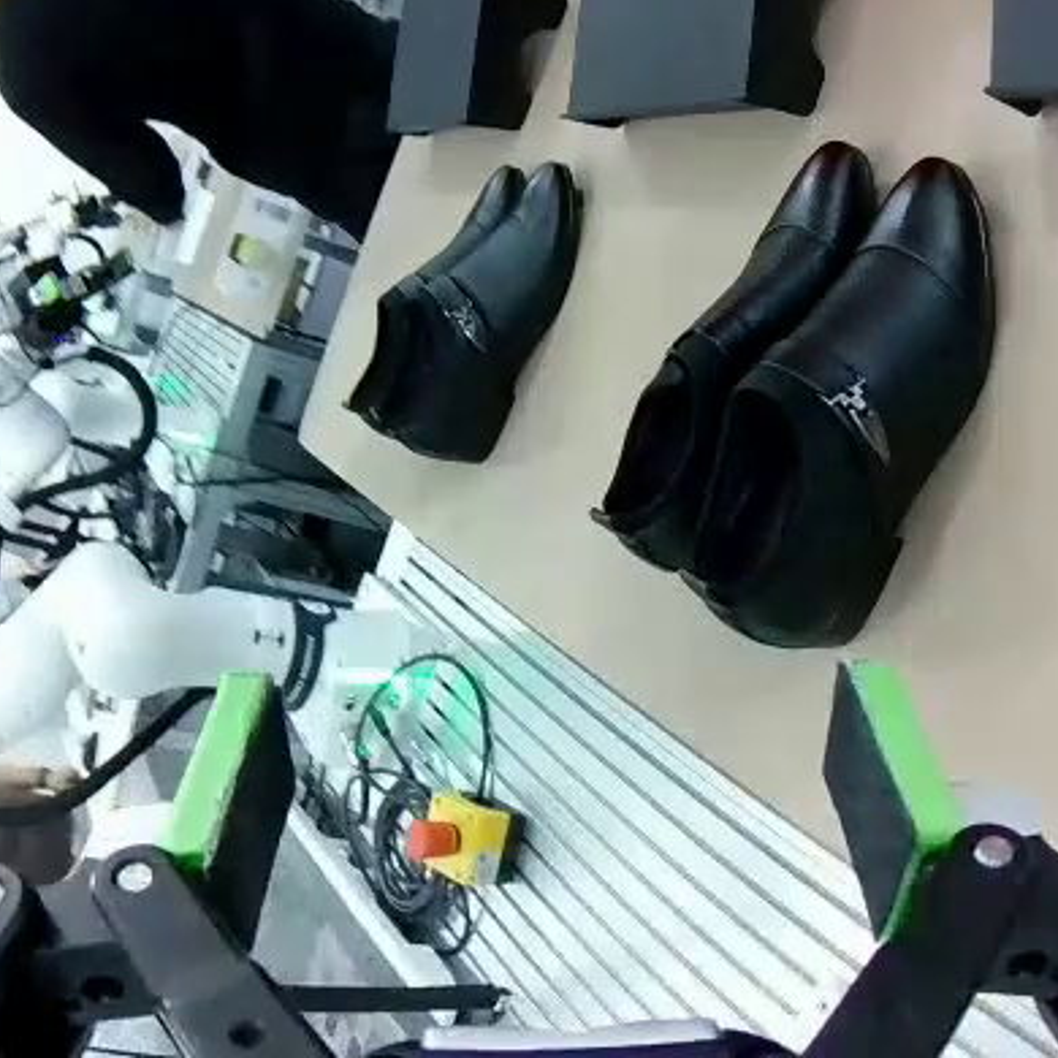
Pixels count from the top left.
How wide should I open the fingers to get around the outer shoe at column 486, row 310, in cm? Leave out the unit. 10.5
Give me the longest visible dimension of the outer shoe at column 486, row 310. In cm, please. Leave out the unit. 27.2
